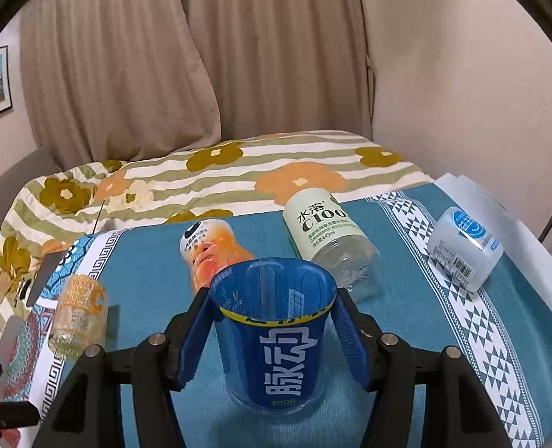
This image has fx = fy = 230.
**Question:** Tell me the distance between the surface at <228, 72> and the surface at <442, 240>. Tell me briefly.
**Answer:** About 132.5 cm.

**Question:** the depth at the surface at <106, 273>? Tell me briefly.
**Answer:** Close to 24.5 cm.

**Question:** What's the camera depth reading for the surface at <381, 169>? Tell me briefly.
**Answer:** Depth: 76.5 cm.

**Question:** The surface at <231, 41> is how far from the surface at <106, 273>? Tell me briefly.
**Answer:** About 128.4 cm apart.

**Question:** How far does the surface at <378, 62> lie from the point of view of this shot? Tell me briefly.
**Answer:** Roughly 96.2 cm.

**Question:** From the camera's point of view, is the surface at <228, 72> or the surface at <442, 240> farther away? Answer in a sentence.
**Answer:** The more distant is the surface at <228, 72>.

